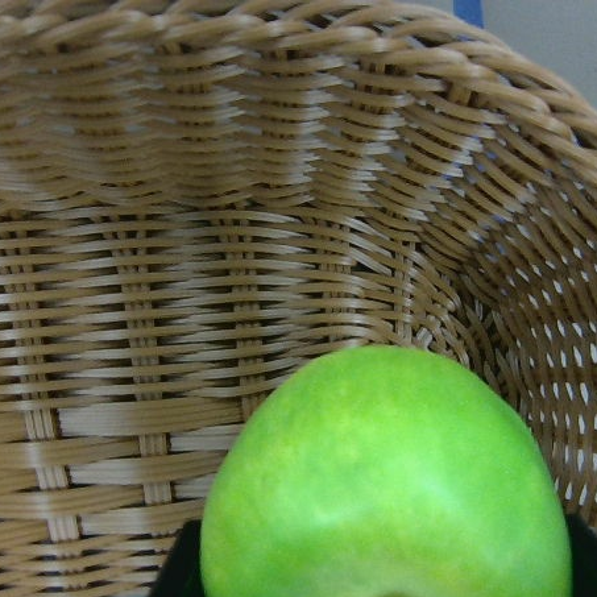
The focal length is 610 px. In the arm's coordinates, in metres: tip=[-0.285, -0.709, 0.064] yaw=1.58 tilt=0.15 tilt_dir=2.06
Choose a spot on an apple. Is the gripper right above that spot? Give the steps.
Apple: at (381, 501)
Spot straight below the gripper: (378, 536)
Error right in the picture ≈ -0.007 m
Error up in the picture ≈ 0.023 m
Picture right, in the arm's axes = (cos(yaw), sin(yaw)) = (cos(1.58), sin(1.58)) = (-0.009, 1.000)
Picture up, in the arm's axes = (-sin(yaw), cos(yaw)) = (-1.000, -0.009)
Move = error right · picture right + error up · picture up = -0.007 · (-0.009, 1.000) + 0.023 · (-1.000, -0.009) = (-0.023, -0.007) m
Target = tip + move = (-0.285, -0.709) + (-0.023, -0.007) = (-0.308, -0.716) m
Distance to move = √((-0.023)² + (-0.007)²) = 0.024 m
Lined up (within 0.02 m)? 0.024 ≥ 0.02, so no
